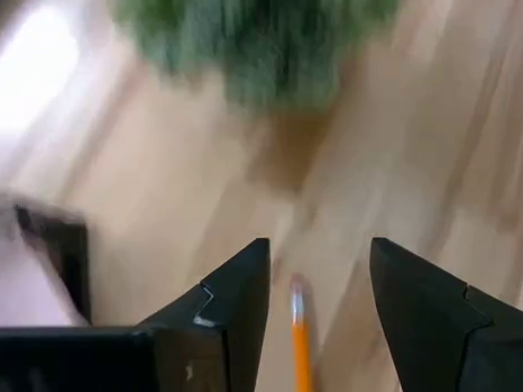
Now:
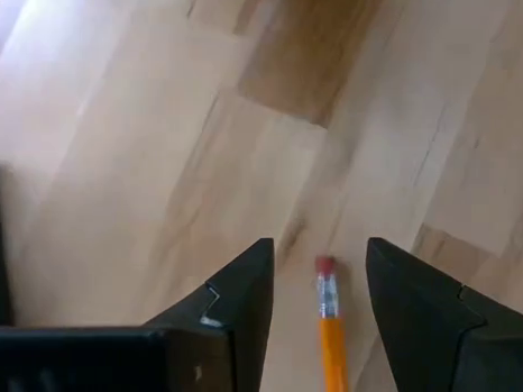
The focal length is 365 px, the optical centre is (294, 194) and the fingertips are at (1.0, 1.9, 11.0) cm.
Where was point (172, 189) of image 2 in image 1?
[198, 242]
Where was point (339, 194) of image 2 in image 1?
[305, 243]
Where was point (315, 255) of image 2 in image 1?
[291, 273]
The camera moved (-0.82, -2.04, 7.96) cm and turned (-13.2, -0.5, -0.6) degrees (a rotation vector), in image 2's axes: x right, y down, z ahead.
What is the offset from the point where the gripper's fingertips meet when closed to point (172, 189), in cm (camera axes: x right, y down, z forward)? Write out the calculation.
In image 1: (198, 242)
Lens distortion: small
With the camera's turn undone = (198, 242) rotated by (13.2, 0.5, 0.6) degrees = (202, 157)
Shift in y = 157 - 189 = -32 px
Pixels from centre = 157 - 194 = -37 px
Depth = (focal length * move down - pixels from centre * move ahead) / shift = (365 * (-2.04) - (-37) * 7.96) / (-32) = (-744.6 - (-294.52)) / (-32) = -450.08 / (-32) = 14.1 cm
Right of the camera = (x - centre x) * depth / focal length = (172 - 294) * 14.1 / 365 = -4.7 cm
Down from the camera = (y - centre y) * depth / focal length = (189 - 194) * 14.1 / 365 = -0.2 cm
From the fingertips = (right, down, depth) - fingertips = (-4.7, -0.2, 14.1) - (1.0, 1.9, 11.0) = (-5.7, -2.1, 3.1) cm
Is that point where the fingertips would close? no
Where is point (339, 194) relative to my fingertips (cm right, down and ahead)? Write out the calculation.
In image 1: (305, 243)
Lens distortion: small
With the camera's turn undone = (305, 243) rotated by (13.2, 0.5, 0.6) degrees = (308, 159)
Shift in y = 159 - 194 = -35 px
Pixels from centre = 159 - 194 = -35 px
Depth = (focal length * move down - pixels from centre * move ahead) / shift = (365 * (-2.04) - (-35) * 7.96) / (-35) = (-744.6 - (-278.6)) / (-35) = -466 / (-35) = 13.3 cm
Right of the camera = (x - centre x) * depth / focal length = (339 - 294) * 13.3 / 365 = 1.6 cm
Down from the camera = (y - centre y) * depth / focal length = (194 - 194) * 13.3 / 365 = 0.0 cm
From the fingertips = (right, down, depth) - fingertips = (1.6, 0.0, 13.3) - (1.0, 1.9, 11.0) = (0.6, -1.9, 2.3) cm
Is that point where the fingertips would close? no
